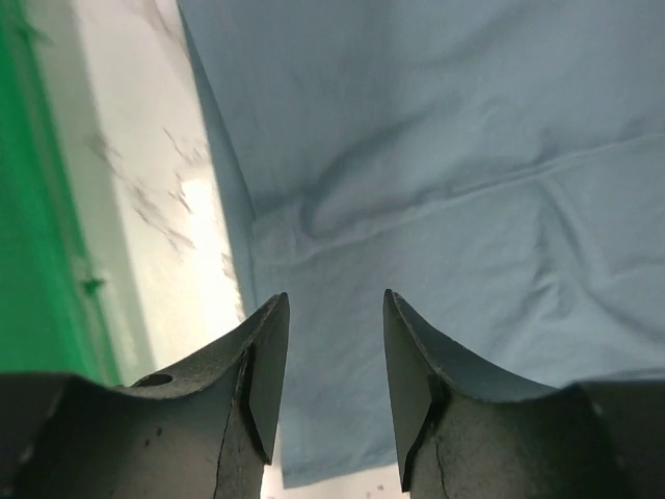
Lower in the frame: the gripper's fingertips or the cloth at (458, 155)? the gripper's fingertips
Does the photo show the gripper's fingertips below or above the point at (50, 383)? above
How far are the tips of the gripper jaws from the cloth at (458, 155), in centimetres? 16.1
